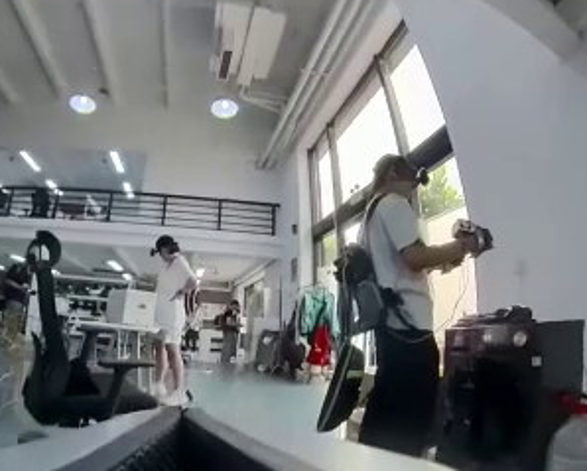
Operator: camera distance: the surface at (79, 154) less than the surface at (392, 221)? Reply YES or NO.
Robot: NO
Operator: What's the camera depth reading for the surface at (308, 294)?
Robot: 15.9 feet
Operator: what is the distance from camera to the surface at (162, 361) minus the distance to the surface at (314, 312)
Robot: -6.7 feet
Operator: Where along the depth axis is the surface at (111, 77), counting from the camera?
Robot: 18.3 feet
